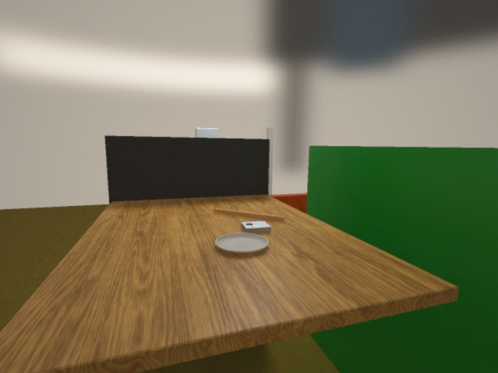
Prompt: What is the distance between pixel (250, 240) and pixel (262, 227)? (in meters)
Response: 0.084 m

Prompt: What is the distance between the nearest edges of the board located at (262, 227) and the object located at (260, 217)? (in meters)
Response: 0.069 m

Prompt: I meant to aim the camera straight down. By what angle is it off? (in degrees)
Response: 81°

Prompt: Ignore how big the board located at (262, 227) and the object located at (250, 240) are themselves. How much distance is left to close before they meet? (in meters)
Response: 0.026 m

